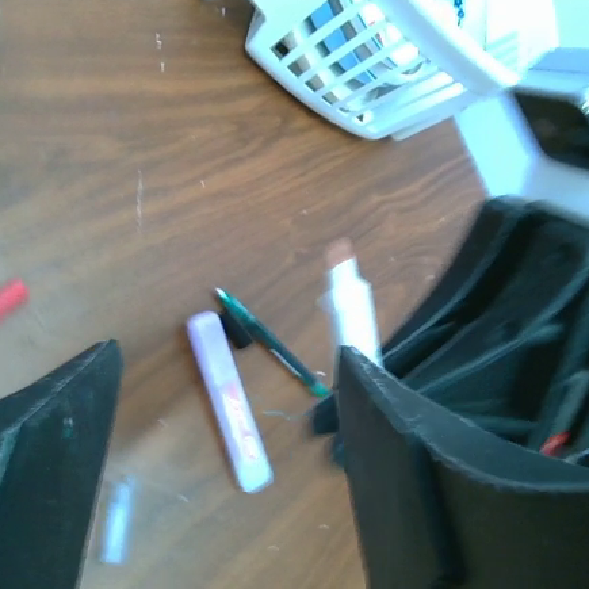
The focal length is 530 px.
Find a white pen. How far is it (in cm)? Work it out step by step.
Location: (350, 305)
Edges: (327, 310), (373, 300)
Span in the image = sqrt((373 - 327)**2 + (310 - 300)**2) = 47 px
Actual span ~ 1.7 cm
Distance = focal length * actual span / span in the image = 530 * 1.7 / 47 = 19.2 cm
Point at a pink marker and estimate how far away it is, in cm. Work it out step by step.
Location: (229, 402)
Edges: (200, 313), (258, 489)
Span in the image = sqrt((258 - 200)**2 + (489 - 313)**2) = 185 px
Actual span ~ 12.0 cm
Distance = focal length * actual span / span in the image = 530 * 12.0 / 185 = 34.4 cm
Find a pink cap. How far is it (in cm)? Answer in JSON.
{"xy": [0, 303], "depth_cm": 27.5}
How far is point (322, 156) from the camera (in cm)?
50.3
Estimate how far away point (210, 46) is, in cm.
44.7
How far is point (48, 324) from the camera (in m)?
0.296
